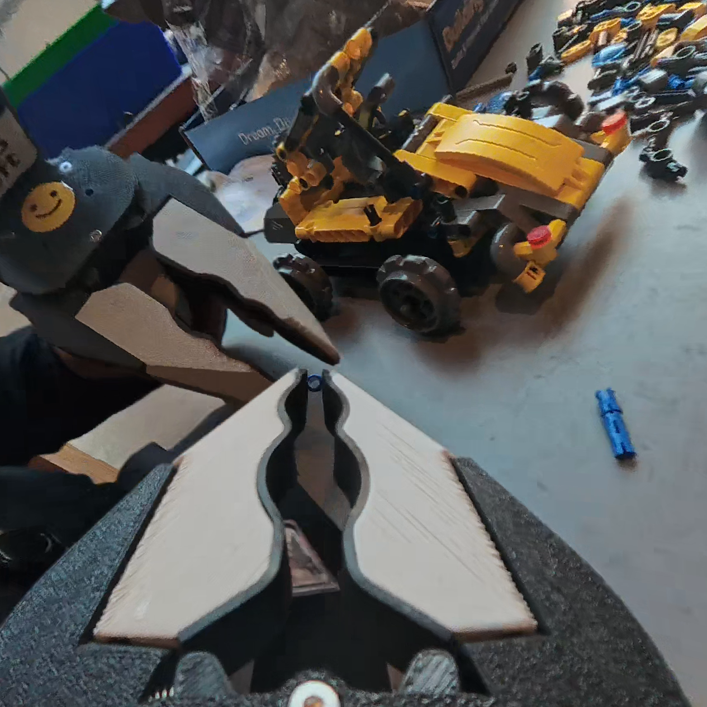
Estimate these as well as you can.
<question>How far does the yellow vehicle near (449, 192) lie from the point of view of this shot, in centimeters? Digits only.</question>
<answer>20.6</answer>
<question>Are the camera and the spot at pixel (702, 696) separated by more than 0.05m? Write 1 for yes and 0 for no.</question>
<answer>1</answer>
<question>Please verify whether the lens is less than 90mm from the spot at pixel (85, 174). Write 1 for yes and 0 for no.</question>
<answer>0</answer>
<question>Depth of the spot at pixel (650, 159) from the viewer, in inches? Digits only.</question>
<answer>8.4</answer>
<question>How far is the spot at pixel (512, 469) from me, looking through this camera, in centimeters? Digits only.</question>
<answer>15.2</answer>
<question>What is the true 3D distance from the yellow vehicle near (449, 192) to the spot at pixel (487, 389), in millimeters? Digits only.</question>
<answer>86</answer>
